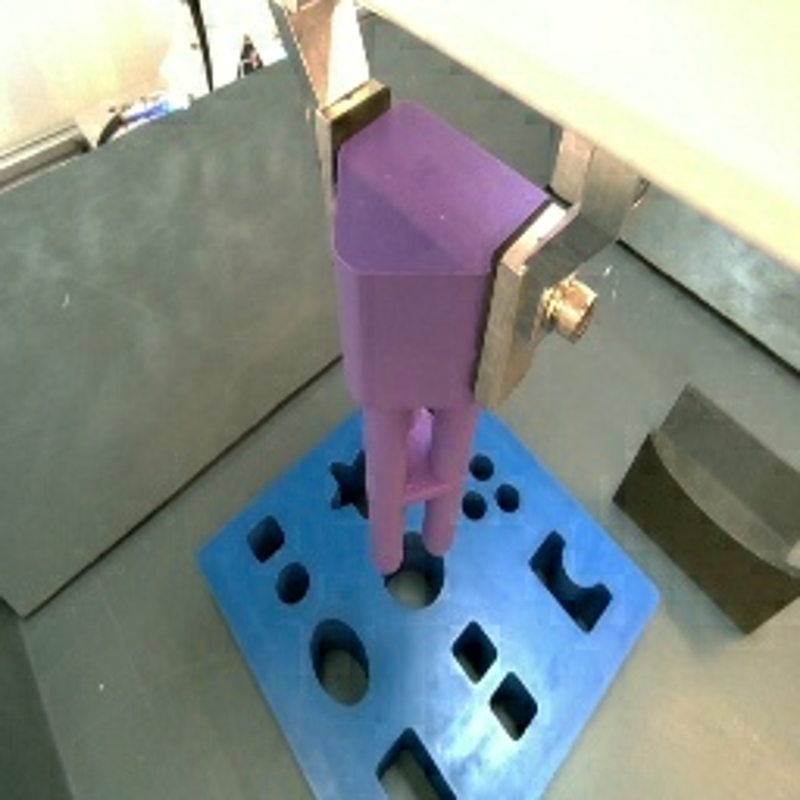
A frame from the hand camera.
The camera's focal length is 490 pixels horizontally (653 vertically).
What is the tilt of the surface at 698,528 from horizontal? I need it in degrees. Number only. 89
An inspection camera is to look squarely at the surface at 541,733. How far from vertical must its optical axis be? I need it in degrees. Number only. 3
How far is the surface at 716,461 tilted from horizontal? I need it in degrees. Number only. 49
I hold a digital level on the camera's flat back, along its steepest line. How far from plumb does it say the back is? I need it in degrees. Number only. 51
